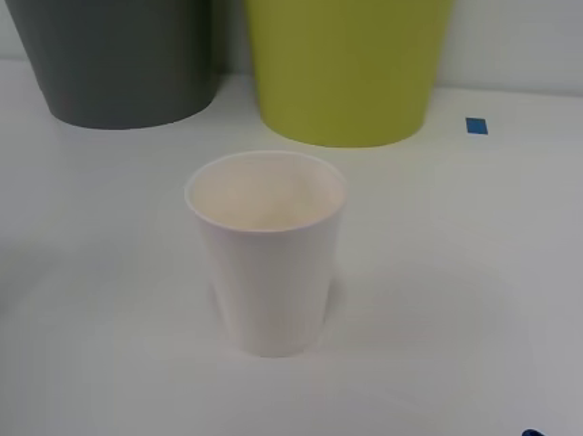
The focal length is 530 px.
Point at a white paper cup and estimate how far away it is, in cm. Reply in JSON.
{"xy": [270, 240], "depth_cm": 20.9}
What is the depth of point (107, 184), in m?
0.396
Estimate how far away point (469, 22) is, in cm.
53.8
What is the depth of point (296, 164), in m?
0.253
